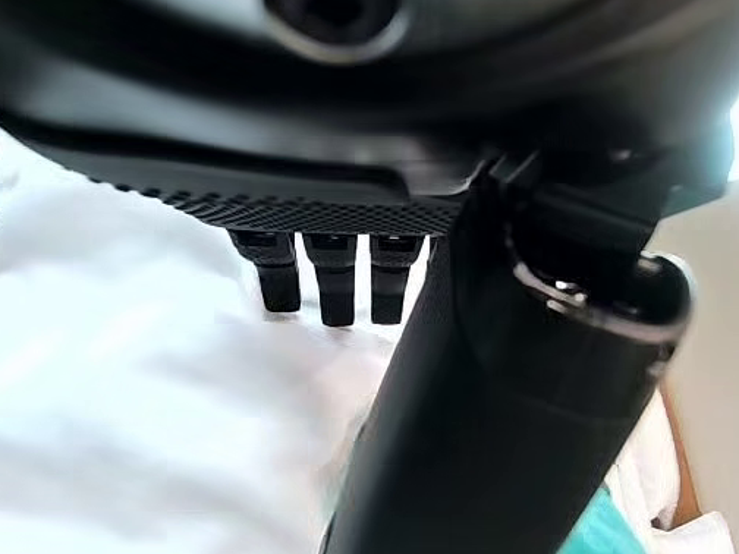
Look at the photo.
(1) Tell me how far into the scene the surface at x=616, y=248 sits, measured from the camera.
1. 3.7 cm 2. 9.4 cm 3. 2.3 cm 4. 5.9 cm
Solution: 4
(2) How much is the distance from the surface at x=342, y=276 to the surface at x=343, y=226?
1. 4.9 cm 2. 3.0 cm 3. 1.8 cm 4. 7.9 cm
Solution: 4
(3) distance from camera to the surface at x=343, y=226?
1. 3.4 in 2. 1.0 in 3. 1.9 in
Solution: 1
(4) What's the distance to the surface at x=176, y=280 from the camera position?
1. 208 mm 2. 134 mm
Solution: 1
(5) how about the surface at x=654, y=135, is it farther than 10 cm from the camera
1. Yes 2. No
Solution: 2
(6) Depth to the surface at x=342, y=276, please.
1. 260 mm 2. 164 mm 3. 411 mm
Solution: 2
